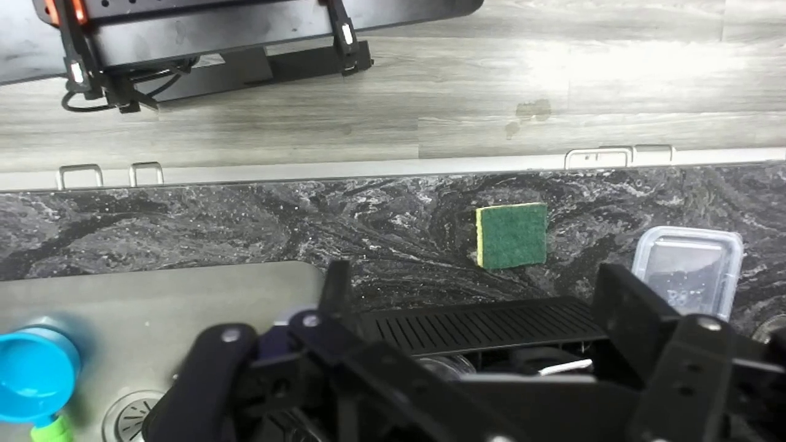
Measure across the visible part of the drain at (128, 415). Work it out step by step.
Real size ≈ 4.7 cm
Endpoints: (110, 408), (143, 421)
Apparent size = √((143 - 110)² + (421 - 408)²) = 35 px
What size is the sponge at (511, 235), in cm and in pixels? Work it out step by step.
Real size ≈ 8.4 cm
Endpoints: (477, 237), (545, 234)
Apparent size = √((545 - 477)² + (237 - 234)²) = 68 px
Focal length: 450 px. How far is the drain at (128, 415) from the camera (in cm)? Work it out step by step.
Distance = focal length · real size / apparent size = 450 · 4.7 / 35 = 60.4 cm
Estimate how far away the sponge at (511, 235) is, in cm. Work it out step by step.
Distance = focal length · real size / apparent size = 450 · 8.4 / 68 = 55.6 cm
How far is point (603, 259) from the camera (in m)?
0.57
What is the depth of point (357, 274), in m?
0.51
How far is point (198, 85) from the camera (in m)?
1.18
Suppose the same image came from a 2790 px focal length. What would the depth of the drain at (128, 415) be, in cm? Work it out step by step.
Distance = focal length · real size / apparent size = 2790 · 4.7 / 35 = 374.7 cm
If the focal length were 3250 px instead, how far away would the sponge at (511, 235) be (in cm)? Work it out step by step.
Distance = focal length · real size / apparent size = 3250 · 8.4 / 68 = 401.5 cm
